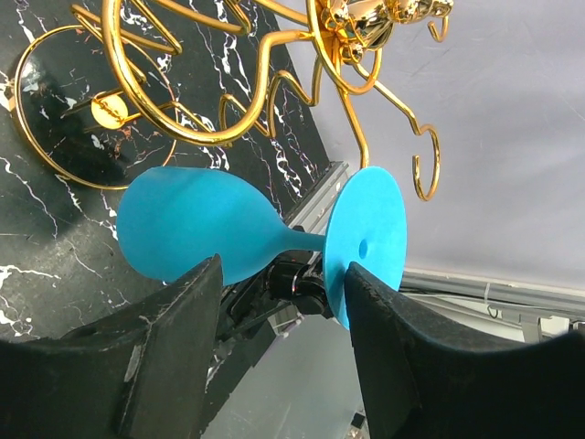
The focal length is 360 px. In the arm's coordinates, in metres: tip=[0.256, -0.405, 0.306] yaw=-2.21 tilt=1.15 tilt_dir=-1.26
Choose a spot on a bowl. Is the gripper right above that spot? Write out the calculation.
Bowl: at (187, 224)
Spot straight below the gripper: (143, 249)
Offset right in the picture ≈ 0.008 m
Offset up in the picture ≈ 0.016 m
Picture right, in the arm's axes = (cos(yaw), sin(yaw)) = (cos(-2.21), sin(-2.21)) = (-0.597, -0.803)
Picture up, in the arm's axes = (-sin(yaw), cos(yaw)) = (0.803, -0.597)
Move = offset right × picture right + offset up × picture up = 0.008 × (-0.597, -0.803) + 0.016 × (0.803, -0.597) = (0.008, -0.016) m
New position = tip + move = (0.256, -0.405) + (0.008, -0.016) = (0.264, -0.421) m
Length of the move = √(0.008² + (-0.016)²) = 0.018 m
Lined up (within 0.02 m)? 0.018 < 0.02, so yes
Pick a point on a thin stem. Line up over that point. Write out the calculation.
Thin stem: at (302, 240)
Spot straight below the gripper: (143, 249)
Offset right in the picture ≈ 0.035 m
Offset up in the picture ≈ 0.008 m
Picture right, in the arm's axes = (cos(yaw), sin(yaw)) = (cos(-2.21), sin(-2.21)) = (-0.597, -0.803)
Picture up, in the arm's axes = (-sin(yaw), cos(yaw)) = (0.803, -0.597)
Move = offset right × picture right + offset up × picture up = 0.035 × (-0.597, -0.803) + 0.008 × (0.803, -0.597) = (-0.014, -0.033) m
New position = tip + move = (0.256, -0.405) + (-0.014, -0.033) = (0.242, -0.438) m
Length of the move = √((-0.014)² + (-0.033)²) = 0.036 m
Lined up before moving (within 0.02 m)? 0.036 ≥ 0.02, so no
